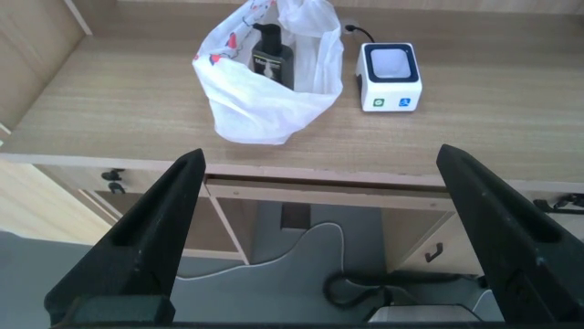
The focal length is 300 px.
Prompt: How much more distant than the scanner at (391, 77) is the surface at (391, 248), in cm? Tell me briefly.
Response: Approximately 53.7 cm.

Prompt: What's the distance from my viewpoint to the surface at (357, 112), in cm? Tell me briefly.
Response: Roughly 54.4 cm from the viewpoint.

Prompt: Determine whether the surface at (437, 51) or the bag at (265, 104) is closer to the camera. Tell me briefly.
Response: The closer one is the bag at (265, 104).

